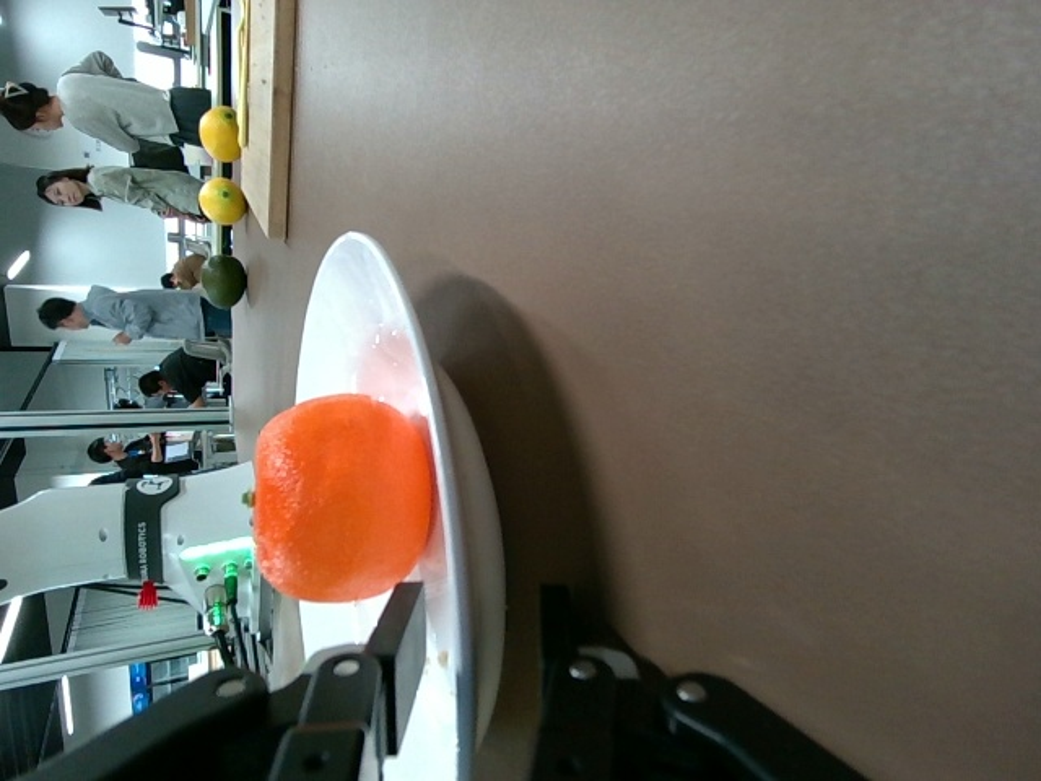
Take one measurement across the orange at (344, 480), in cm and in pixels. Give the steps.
Real size ~ 6.6 cm
Edges: (344, 394), (344, 599)
Size in pixels = 599 - 394 = 205 px
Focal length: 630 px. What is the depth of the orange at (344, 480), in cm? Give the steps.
Depth = focal length * real size / size in pixels = 630 * 6.6 / 205 = 20.3 cm
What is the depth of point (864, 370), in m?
0.09
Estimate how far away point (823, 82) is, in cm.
8.9
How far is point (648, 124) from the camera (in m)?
0.12
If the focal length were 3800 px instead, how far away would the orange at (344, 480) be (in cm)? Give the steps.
Depth = focal length * real size / size in pixels = 3800 * 6.6 / 205 = 122.3 cm
